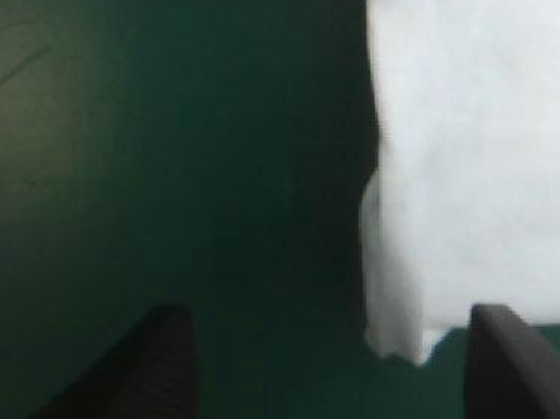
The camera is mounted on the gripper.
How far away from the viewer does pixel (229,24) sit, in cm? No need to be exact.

About 15 cm.

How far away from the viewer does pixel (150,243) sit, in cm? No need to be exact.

About 16 cm.

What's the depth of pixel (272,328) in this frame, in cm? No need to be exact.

About 17 cm.

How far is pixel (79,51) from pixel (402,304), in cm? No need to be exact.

About 8 cm.

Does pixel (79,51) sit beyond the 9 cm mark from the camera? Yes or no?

Yes.

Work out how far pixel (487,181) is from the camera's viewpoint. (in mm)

About 143 mm.

